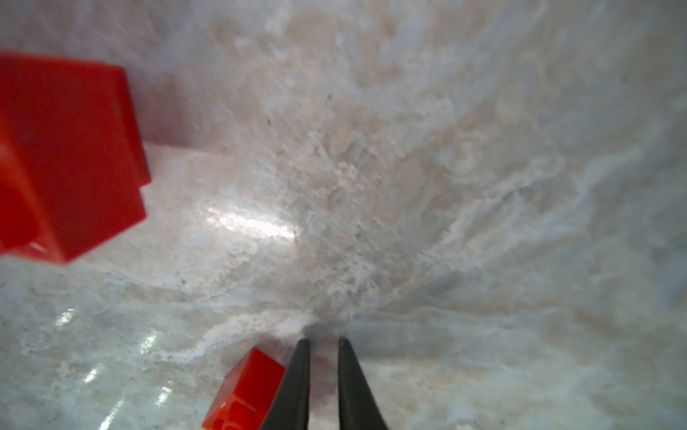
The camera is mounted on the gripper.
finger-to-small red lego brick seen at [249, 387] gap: 3.4 cm
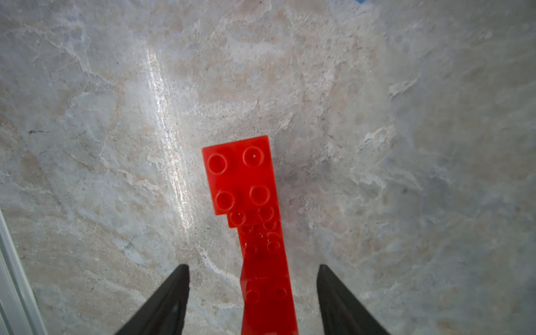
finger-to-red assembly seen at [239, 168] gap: 5.2 cm
